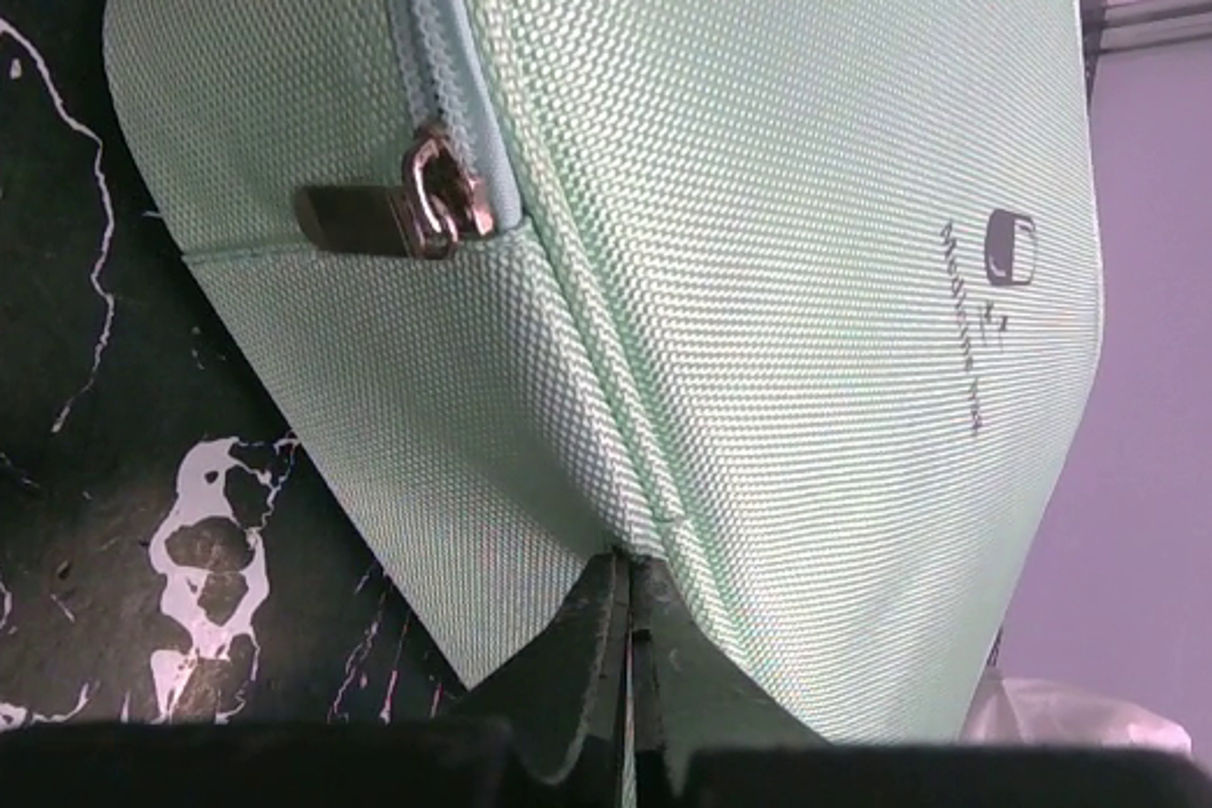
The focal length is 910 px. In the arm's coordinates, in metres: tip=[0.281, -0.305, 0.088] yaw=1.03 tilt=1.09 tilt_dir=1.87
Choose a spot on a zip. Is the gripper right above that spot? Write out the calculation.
Zip: pixel (456, 193)
Going straight down, the gripper lands at: (462, 544)
Gap right in the picture ≈ -0.041 m
Gap up in the picture ≈ 0.056 m
Picture right, in the arm's axes = (cos(yaw), sin(yaw)) = (cos(1.03), sin(1.03)) = (0.515, 0.857)
Picture up, in the arm's axes = (-sin(yaw), cos(yaw)) = (-0.857, 0.515)
Move = gap right * picture right + gap up * picture up = -0.041 * (0.515, 0.857) + 0.056 * (-0.857, 0.515) = (-0.069, -0.006) m
Goal = tip + move = (0.281, -0.305) + (-0.069, -0.006) = (0.212, -0.311) m
Length of the move = sqrt((-0.069)^2 + (-0.006)^2) = 0.069 m
Lined up (within 0.02 m)? 0.069 >= 0.02, so no
